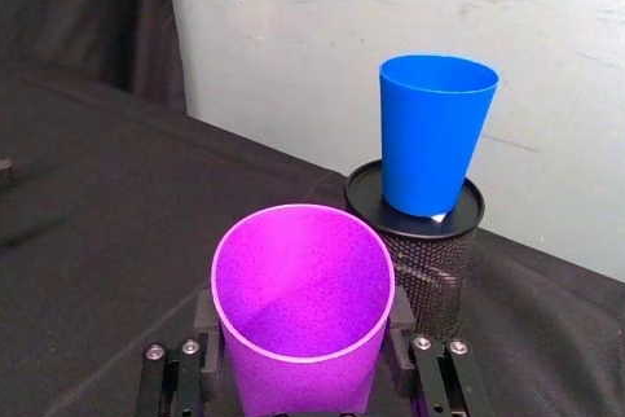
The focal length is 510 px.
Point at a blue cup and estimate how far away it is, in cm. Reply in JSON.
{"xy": [436, 97], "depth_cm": 25.3}
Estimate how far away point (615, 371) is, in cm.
31.1
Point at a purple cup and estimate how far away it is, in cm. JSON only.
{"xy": [300, 272], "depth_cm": 17.2}
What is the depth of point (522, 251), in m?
0.409
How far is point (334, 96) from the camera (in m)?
0.818
